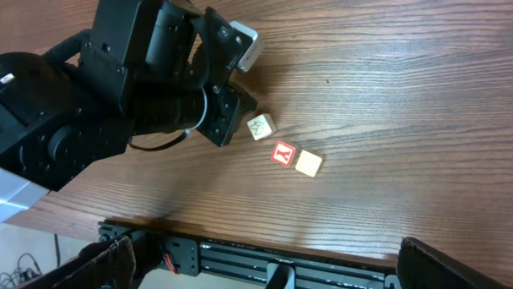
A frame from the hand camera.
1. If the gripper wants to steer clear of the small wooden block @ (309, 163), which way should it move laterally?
left
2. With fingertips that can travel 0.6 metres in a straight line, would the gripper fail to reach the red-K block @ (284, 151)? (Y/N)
N
